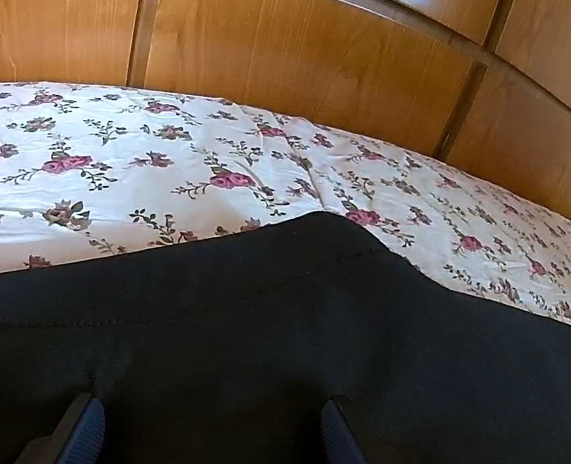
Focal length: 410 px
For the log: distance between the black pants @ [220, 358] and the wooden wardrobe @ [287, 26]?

0.375 m

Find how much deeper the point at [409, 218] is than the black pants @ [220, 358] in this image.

0.172 m

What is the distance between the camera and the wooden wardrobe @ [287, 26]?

0.394 m

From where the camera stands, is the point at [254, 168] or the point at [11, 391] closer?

the point at [11, 391]

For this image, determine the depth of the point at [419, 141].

0.506 m

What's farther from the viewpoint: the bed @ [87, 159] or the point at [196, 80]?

the point at [196, 80]

